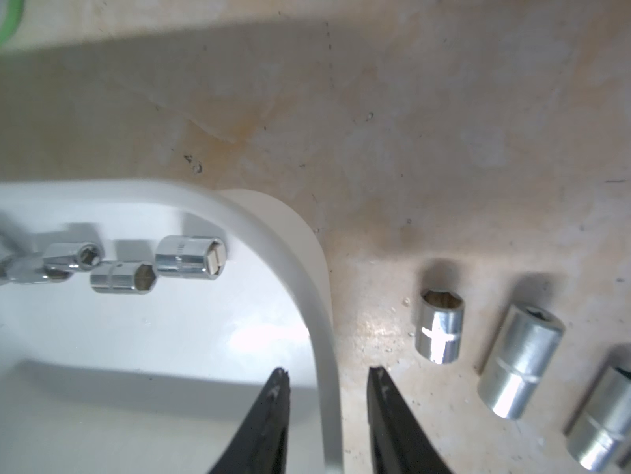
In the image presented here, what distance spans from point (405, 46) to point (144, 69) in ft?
0.389

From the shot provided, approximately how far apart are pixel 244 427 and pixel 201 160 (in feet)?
0.354

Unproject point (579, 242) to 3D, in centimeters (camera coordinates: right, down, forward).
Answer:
(11.5, 0.2, 11.4)

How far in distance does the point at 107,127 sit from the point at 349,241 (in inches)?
5.25

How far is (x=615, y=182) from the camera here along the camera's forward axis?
0.349ft

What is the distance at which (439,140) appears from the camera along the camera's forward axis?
0.113 metres

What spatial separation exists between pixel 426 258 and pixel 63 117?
19.5cm

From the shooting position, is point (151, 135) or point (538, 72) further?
point (151, 135)

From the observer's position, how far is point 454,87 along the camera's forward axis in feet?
0.351

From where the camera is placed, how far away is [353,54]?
110 mm

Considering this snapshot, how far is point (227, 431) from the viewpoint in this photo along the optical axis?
160 millimetres

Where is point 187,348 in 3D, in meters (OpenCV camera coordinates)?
(-0.075, 0.061, 0.157)

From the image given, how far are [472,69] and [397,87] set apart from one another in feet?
0.096

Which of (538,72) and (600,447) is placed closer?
(538,72)

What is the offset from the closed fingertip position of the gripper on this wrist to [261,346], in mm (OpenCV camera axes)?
(-32, 8, 53)

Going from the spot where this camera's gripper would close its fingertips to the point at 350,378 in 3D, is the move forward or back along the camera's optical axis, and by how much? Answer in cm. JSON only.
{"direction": "forward", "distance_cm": 5.4}

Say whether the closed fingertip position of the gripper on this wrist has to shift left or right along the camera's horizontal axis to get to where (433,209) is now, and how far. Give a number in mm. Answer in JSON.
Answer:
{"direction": "right", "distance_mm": 52}

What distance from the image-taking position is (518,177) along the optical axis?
112mm

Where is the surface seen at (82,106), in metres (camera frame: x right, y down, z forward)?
(-0.118, -0.061, 0.134)

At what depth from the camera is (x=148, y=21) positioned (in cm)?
11.9

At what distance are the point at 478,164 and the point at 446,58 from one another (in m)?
0.042

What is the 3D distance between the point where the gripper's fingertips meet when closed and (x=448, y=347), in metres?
0.060

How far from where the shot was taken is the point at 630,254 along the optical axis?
0.369ft

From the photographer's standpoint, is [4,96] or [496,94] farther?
[4,96]

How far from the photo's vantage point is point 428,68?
0.350 ft
